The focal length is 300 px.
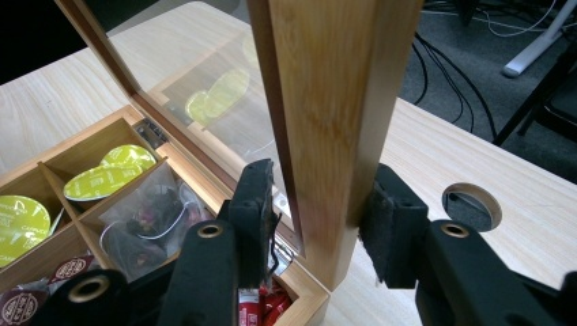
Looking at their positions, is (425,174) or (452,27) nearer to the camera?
(425,174)

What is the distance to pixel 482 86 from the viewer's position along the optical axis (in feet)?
4.23

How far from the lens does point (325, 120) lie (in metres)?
0.06

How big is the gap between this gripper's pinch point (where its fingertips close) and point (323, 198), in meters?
0.03

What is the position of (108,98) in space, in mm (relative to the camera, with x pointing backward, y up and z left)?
(-382, 84, 234)

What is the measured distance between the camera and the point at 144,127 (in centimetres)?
24.3

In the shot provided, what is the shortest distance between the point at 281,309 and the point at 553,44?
1930mm

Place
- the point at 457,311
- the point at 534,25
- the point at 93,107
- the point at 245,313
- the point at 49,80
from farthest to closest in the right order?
1. the point at 534,25
2. the point at 49,80
3. the point at 93,107
4. the point at 245,313
5. the point at 457,311

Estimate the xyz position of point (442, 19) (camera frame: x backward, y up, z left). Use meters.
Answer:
(-1.627, 0.795, -0.860)

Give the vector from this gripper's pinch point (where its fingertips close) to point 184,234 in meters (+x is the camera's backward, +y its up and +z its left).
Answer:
(-0.082, -0.041, 0.077)

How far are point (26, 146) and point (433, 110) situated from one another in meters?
1.28

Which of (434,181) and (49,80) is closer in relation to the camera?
(434,181)

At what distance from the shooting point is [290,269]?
166 mm

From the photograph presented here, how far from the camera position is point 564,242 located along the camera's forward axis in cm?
24.3

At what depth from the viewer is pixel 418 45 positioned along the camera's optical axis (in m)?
1.50

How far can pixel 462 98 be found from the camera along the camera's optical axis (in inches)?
49.34

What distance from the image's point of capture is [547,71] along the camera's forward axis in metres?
1.33

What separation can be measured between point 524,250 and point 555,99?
2.008 feet

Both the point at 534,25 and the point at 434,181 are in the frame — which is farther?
the point at 534,25

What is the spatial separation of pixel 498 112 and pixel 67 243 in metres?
1.44

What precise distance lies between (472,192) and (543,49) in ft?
5.27

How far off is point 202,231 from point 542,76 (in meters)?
1.73

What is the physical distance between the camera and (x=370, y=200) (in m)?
0.09

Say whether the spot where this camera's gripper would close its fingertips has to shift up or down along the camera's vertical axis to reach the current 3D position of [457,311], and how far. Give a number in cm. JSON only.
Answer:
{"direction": "down", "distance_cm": 2.0}

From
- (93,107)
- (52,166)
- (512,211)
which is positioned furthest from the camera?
(93,107)

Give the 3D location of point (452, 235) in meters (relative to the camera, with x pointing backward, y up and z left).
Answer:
(-0.065, -0.016, -0.037)

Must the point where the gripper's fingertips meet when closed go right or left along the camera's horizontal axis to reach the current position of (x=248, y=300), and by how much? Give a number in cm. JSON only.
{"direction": "left", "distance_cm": 3.2}
